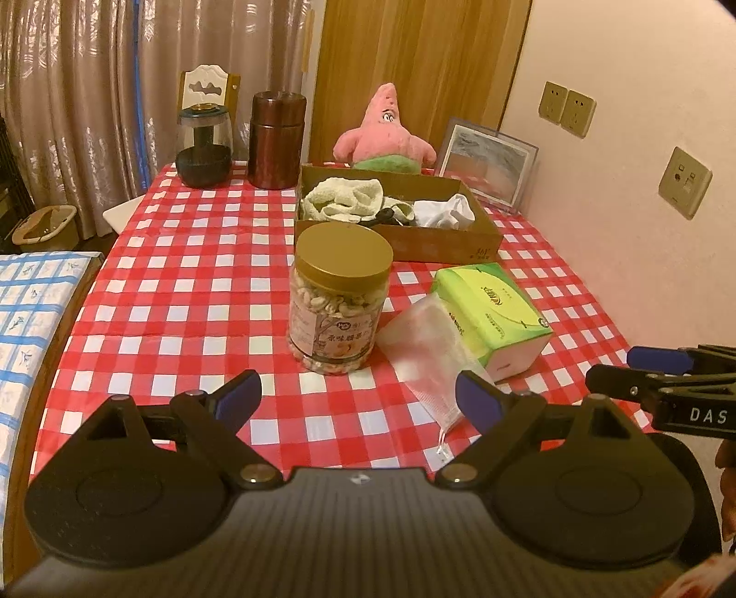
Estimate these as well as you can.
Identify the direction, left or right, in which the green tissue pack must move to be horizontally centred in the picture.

left

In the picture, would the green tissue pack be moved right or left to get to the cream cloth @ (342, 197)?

left

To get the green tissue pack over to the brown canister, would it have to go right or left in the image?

left

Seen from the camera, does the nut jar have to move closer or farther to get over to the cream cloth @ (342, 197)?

farther

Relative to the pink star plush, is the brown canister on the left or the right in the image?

left

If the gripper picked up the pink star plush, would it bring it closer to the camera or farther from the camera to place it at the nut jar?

closer

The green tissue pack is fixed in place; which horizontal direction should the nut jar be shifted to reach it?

right

